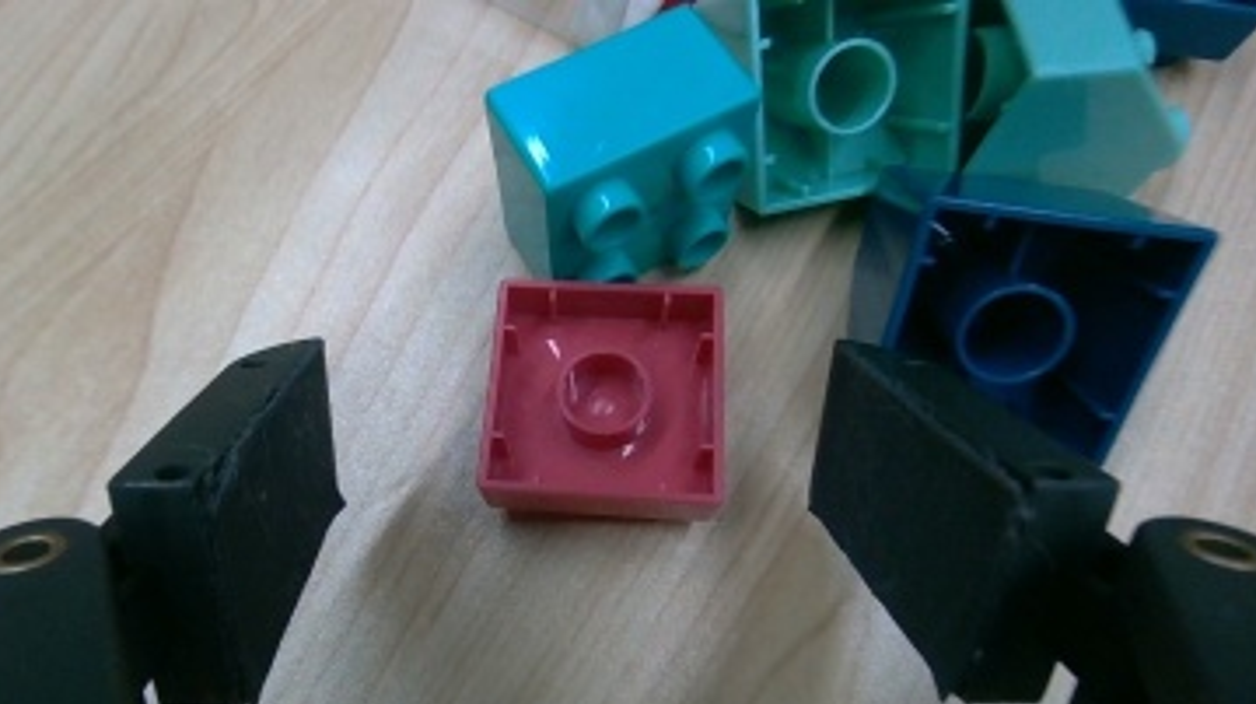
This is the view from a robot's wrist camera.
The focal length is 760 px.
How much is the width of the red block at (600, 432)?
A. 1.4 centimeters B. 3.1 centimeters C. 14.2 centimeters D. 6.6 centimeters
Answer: B.
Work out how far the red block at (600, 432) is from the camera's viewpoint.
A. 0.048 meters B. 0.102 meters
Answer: B.
